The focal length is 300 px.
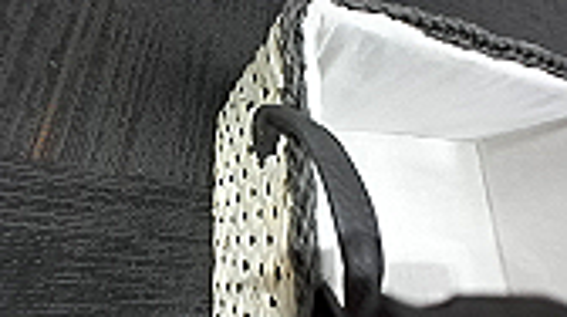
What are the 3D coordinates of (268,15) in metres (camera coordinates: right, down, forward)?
(-0.014, -0.189, 0.376)

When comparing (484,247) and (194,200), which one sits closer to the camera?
(194,200)

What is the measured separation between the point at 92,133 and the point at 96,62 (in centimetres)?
7.0

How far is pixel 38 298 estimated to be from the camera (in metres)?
0.23

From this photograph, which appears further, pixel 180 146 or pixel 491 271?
pixel 491 271

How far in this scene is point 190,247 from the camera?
0.910 feet

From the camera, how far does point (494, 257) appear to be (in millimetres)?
389

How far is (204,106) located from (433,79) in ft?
0.70

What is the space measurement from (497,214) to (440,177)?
87 mm

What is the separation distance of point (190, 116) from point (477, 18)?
1.897ft

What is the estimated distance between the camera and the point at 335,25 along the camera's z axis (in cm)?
18.1

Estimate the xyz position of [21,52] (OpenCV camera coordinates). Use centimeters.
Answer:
(-22.4, -10.0, 26.1)

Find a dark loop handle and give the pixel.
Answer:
[339,187]

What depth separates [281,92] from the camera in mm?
159

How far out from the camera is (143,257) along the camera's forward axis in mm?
261

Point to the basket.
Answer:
[254, 244]

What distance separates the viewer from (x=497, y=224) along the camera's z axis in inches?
15.43

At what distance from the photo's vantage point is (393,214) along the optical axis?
1.193 feet
